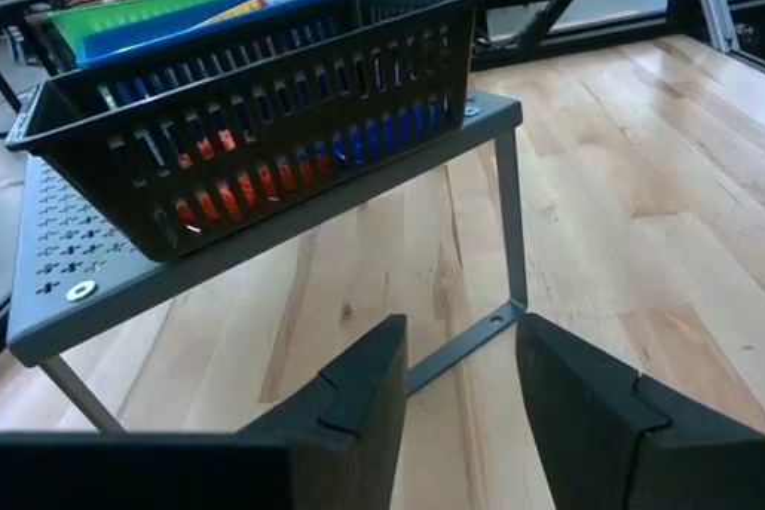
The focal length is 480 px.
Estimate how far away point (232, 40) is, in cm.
23.5
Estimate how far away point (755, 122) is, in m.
0.437
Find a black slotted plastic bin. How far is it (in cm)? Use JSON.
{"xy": [205, 131], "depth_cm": 14.6}
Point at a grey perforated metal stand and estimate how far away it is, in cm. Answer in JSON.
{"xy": [86, 281], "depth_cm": 16.1}
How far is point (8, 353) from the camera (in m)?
0.372
